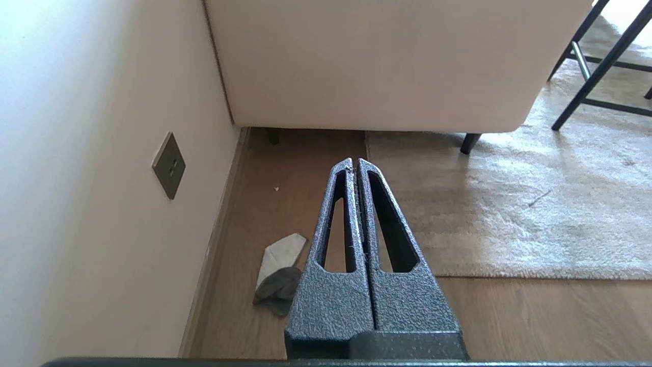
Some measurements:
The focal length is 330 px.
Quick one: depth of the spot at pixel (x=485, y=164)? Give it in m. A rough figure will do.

1.08 m.

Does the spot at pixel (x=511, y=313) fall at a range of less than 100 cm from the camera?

Yes.

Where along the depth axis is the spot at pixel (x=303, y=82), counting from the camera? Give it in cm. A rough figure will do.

85 cm.

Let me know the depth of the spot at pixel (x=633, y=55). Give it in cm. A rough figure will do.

159 cm.

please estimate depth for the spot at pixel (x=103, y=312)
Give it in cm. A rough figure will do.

40 cm.

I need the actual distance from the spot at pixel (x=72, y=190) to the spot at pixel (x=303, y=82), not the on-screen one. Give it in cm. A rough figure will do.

61 cm.

